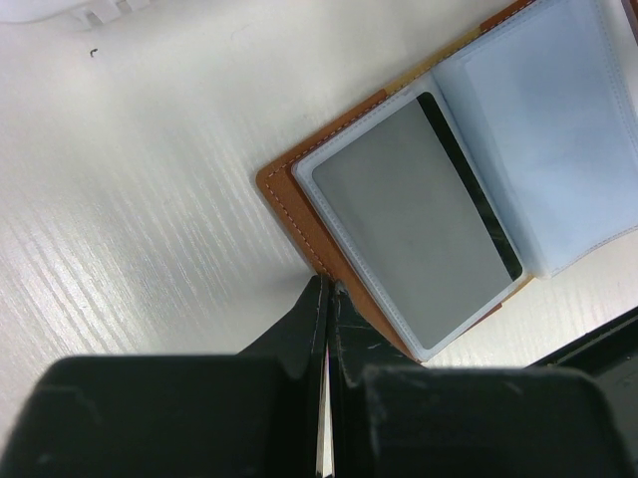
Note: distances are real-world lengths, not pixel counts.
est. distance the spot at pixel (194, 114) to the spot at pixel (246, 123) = 1.8 cm
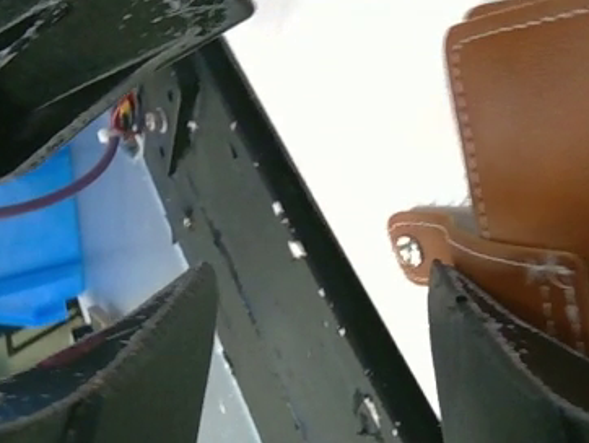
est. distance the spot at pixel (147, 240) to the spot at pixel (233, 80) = 18.3 cm
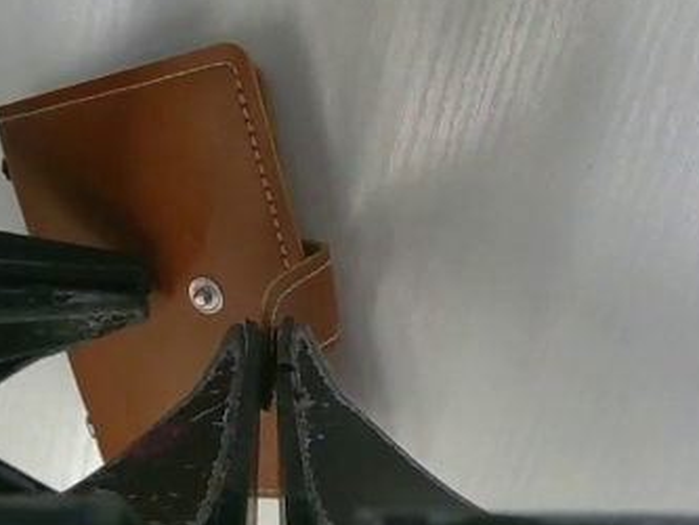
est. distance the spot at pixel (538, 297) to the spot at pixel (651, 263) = 2.3 cm
